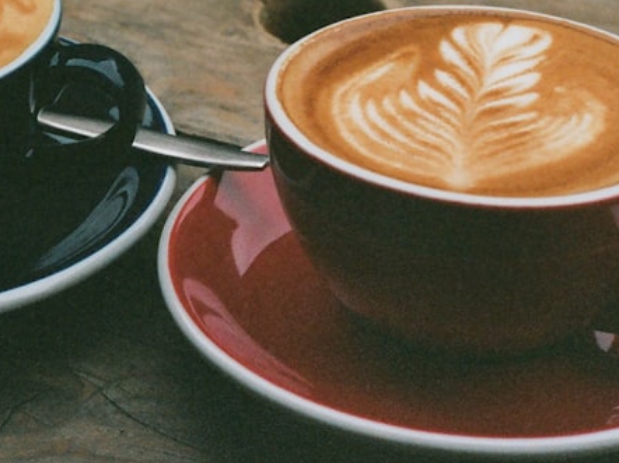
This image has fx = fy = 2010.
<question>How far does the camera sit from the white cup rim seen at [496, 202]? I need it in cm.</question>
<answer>about 44.0 centimeters</answer>
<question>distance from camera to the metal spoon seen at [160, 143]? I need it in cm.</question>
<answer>about 52.6 centimeters</answer>
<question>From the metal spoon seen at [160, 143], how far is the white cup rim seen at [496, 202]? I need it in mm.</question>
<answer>about 111 millimeters</answer>
